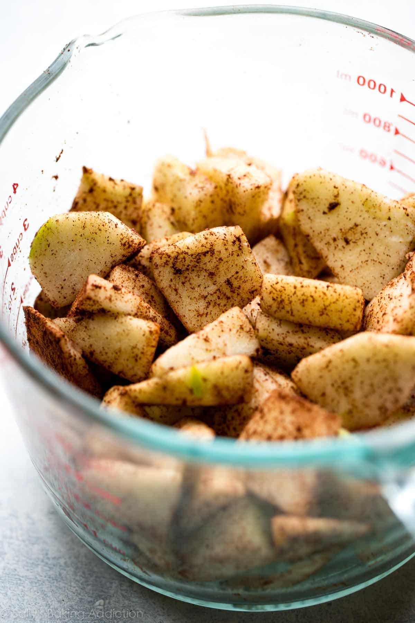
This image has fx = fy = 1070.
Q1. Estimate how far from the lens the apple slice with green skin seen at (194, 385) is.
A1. Roughly 0.309 metres from the viewpoint.

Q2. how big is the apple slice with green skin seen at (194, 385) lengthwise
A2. I make the apple slice with green skin seen at (194, 385) about 0.043 metres.

